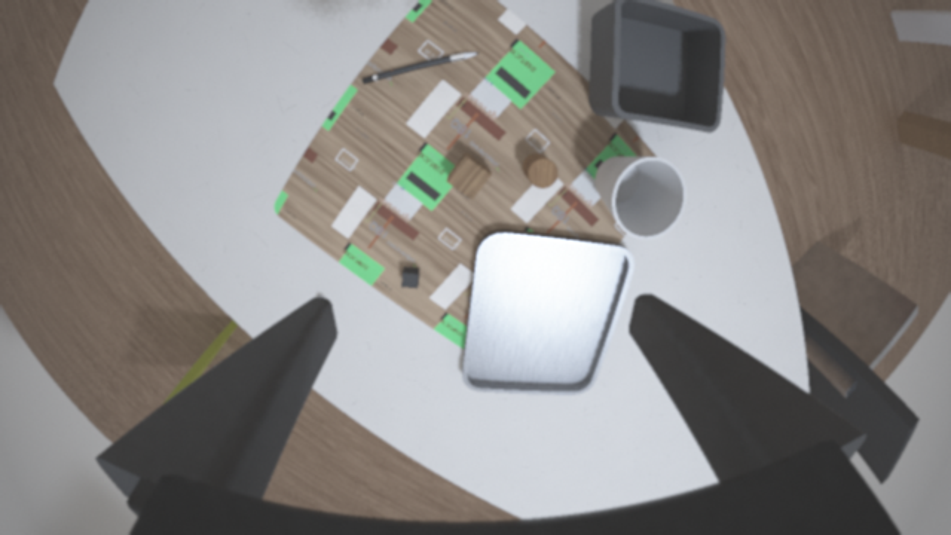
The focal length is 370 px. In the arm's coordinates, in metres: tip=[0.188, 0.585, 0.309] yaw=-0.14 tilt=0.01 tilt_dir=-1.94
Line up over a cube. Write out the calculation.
Cube: at (468, 176)
Going straight down, the gripper lands at: (471, 152)
Error right in the picture ~ -0.003 m
Error up in the picture ~ -0.021 m
Picture right, in the arm's axes = (cos(yaw), sin(yaw)) = (cos(-0.14), sin(-0.14)) = (0.990, -0.140)
Picture up, in the arm's axes = (-sin(yaw), cos(yaw)) = (0.140, 0.990)
Move = error right * picture right + error up * picture up = -0.003 * (0.990, -0.140) + (-0.021) * (0.140, 0.990) = (-0.006, -0.020) m
Goal = tip + move = (0.188, 0.585) + (-0.006, -0.020) = (0.182, 0.565) m
Distance to move = sqrt((-0.006)**2 + (-0.020)**2) = 0.021 m
Lined up already (within 0.02 m)? 0.021 >= 0.02, so no
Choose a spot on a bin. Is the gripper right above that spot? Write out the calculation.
Bin: at (657, 64)
Going straight down, the gripper lands at: (471, 152)
Error right in the picture ~ 0.216 m
Error up in the picture ~ 0.119 m
Picture right, in the arm's axes = (cos(yaw), sin(yaw)) = (cos(-0.14), sin(-0.14)) = (0.990, -0.140)
Picture up, in the arm's axes = (-sin(yaw), cos(yaw)) = (0.140, 0.990)
Move = error right * picture right + error up * picture up = 0.216 * (0.990, -0.140) + 0.119 * (0.140, 0.990) = (0.231, 0.088) m
Goal = tip + move = (0.188, 0.585) + (0.231, 0.088) = (0.419, 0.673) m
Distance to move = sqrt(0.231**2 + 0.088**2) = 0.247 m
Lined up (within 0.02 m)? 0.247 >= 0.02, so no
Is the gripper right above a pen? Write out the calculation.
Pen: at (416, 67)
Going straight down, the gripper lands at: (471, 152)
Error right in the picture ~ -0.059 m
Error up in the picture ~ 0.097 m
Picture right, in the arm's axes = (cos(yaw), sin(yaw)) = (cos(-0.14), sin(-0.14)) = (0.990, -0.140)
Picture up, in the arm's axes = (-sin(yaw), cos(yaw)) = (0.140, 0.990)
Move = error right * picture right + error up * picture up = -0.059 * (0.990, -0.140) + 0.097 * (0.140, 0.990) = (-0.045, 0.104) m
Goal = tip + move = (0.188, 0.585) + (-0.045, 0.104) = (0.143, 0.689) m
Distance to move = sqrt((-0.045)**2 + 0.104**2) = 0.113 m
Lined up (within 0.02 m)? 0.113 >= 0.02, so no
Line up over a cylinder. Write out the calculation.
Cylinder: at (540, 171)
Going straight down, the gripper lands at: (471, 152)
Error right in the picture ~ 0.070 m
Error up in the picture ~ -0.013 m
Picture right, in the arm's axes = (cos(yaw), sin(yaw)) = (cos(-0.14), sin(-0.14)) = (0.990, -0.140)
Picture up, in the arm's axes = (-sin(yaw), cos(yaw)) = (0.140, 0.990)
Move = error right * picture right + error up * picture up = 0.070 * (0.990, -0.140) + (-0.013) * (0.140, 0.990) = (0.067, -0.023) m
Goal = tip + move = (0.188, 0.585) + (0.067, -0.023) = (0.255, 0.562) m
Distance to move = sqrt(0.067**2 + (-0.023)**2) = 0.071 m
Lined up already (within 0.02 m)? 0.071 >= 0.02, so no
